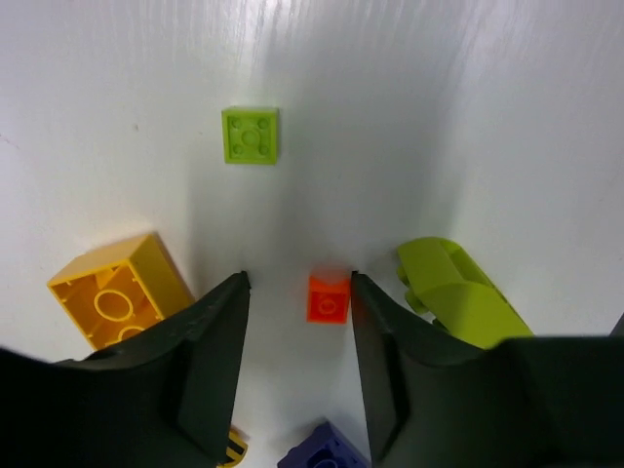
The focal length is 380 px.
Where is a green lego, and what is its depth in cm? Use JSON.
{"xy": [250, 129], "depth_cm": 11.4}
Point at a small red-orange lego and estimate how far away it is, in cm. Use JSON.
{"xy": [328, 297], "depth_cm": 14.6}
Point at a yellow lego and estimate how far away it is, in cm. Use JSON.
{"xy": [120, 288], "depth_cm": 12.7}
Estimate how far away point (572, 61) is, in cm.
11.6
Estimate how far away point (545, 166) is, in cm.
13.0
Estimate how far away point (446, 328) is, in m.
0.121
